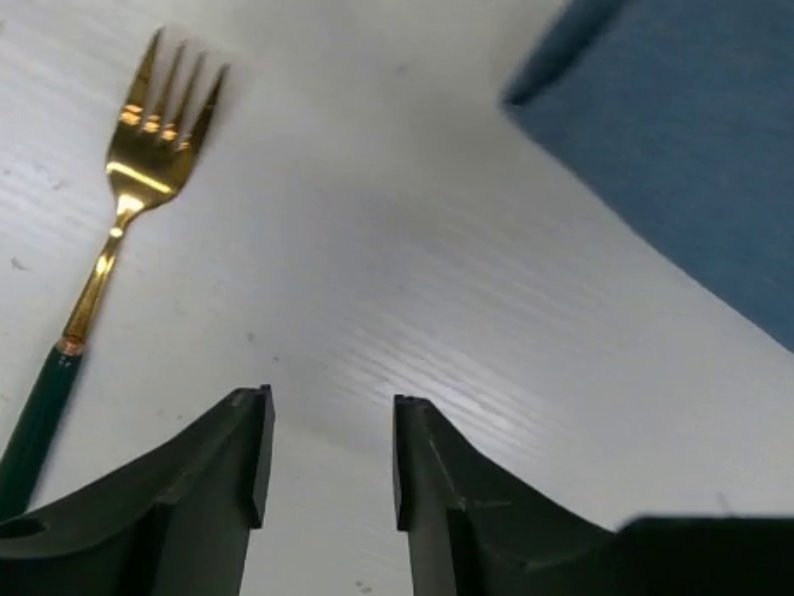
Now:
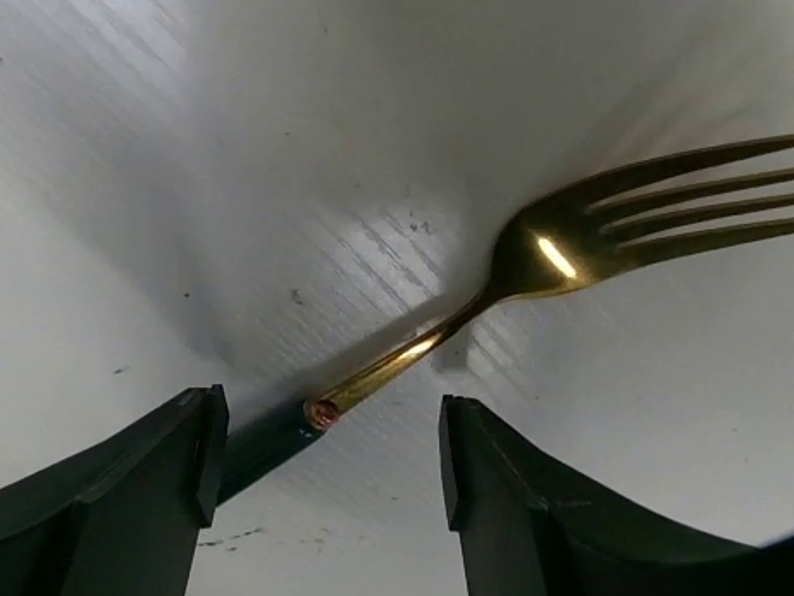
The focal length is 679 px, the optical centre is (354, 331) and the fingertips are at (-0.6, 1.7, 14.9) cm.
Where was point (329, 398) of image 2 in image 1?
[67, 328]
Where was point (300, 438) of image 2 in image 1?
[65, 369]
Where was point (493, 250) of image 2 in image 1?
[107, 178]
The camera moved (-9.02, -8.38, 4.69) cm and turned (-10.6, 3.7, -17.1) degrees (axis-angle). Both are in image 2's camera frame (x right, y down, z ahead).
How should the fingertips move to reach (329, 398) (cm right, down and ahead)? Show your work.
In image 1: (67, 328)
Lens distortion: small
Without the rotation = (67, 328) rotated by (10.6, -3.7, 17.1) degrees = (38, 103)
Shift in y = 103 - 398 = -295 px
Pixels from centre = 103 - 331 = -228 px
Depth = (focal length * move down - pixels from centre * move ahead) / shift = (679 * (-8.38) - (-228) * 4.69) / (-295) = (-5690.02 - (-1069.32)) / (-295) = -4620.7 / (-295) = 15.7 cm
Right of the camera = (x - centre x) * depth / focal length = (329 - 354) * 15.7 / 679 = -0.6 cm
Down from the camera = (y - centre y) * depth / focal length = (398 - 331) * 15.7 / 679 = 1.5 cm
From the fingertips = (right, down, depth) - fingertips = (-0.6, 1.5, 15.7) - (-0.6, 1.7, 14.9) = (0.0, -0.2, 0.8) cm
Between the fingers? maybe
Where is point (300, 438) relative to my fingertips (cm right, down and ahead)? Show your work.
In image 1: (65, 369)
Lens distortion: small
Without the rotation = (65, 369) rotated by (10.6, -3.7, 17.1) degrees = (27, 146)
Shift in y = 146 - 438 = -292 px
Pixels from centre = 146 - 331 = -185 px
Depth = (focal length * move down - pixels from centre * move ahead) / shift = (679 * (-8.38) - (-185) * 4.69) / (-292) = (-5690.02 - (-867.65)) / (-292) = -4822.37 / (-292) = 16.5 cm
Right of the camera = (x - centre x) * depth / focal length = (300 - 354) * 16.5 / 679 = -1.3 cm
Down from the camera = (y - centre y) * depth / focal length = (438 - 331) * 16.5 / 679 = 2.6 cm
From the fingertips = (right, down, depth) - fingertips = (-1.3, 2.6, 16.5) - (-0.6, 1.7, 14.9) = (-0.7, 0.9, 1.6) cm
Between the fingers? maybe
